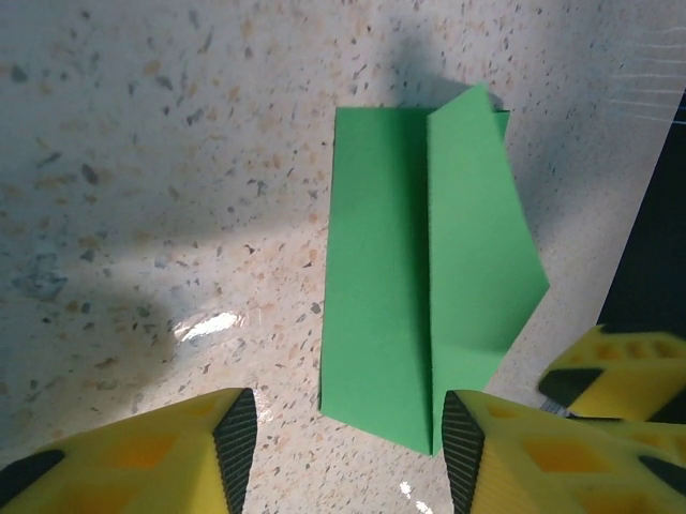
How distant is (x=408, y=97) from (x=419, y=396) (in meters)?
0.144

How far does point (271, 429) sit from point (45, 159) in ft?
0.329

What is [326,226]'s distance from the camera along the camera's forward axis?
0.392ft

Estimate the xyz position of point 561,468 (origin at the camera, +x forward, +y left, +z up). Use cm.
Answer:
(7.0, -3.7, -3.6)

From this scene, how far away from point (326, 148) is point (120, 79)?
5.2 cm

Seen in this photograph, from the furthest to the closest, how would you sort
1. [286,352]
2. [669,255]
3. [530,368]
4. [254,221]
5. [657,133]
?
[669,255], [657,133], [530,368], [286,352], [254,221]

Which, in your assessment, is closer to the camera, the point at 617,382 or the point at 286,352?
the point at 286,352

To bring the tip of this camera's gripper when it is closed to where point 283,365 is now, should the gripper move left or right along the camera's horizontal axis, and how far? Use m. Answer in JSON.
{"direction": "left", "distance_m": 0.019}

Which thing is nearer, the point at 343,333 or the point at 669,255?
the point at 343,333

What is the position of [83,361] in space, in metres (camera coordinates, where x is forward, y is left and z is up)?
(0.082, 0.051, -0.021)

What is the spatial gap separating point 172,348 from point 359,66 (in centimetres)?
8.4

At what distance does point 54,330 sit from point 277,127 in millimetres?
61

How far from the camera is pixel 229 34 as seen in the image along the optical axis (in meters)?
0.081

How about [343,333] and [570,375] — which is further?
[570,375]

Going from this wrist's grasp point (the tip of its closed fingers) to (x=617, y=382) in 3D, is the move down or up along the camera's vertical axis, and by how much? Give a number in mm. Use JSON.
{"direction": "down", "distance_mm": 20}

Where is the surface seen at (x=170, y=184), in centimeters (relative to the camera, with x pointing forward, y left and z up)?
(8.3, 3.4, 1.4)

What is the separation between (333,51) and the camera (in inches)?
3.97

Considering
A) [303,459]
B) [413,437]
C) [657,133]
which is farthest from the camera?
[657,133]

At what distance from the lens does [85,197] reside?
72mm

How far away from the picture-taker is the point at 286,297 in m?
0.117

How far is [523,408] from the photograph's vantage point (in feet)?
0.255

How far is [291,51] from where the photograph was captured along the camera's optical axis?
92 mm

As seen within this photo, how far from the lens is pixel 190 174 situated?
3.35 inches

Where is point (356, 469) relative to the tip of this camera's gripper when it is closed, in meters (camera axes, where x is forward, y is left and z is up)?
(0.093, -0.005, -0.062)

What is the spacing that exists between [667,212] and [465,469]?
674mm

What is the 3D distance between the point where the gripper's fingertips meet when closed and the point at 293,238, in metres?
0.046

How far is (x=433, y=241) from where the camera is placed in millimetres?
157
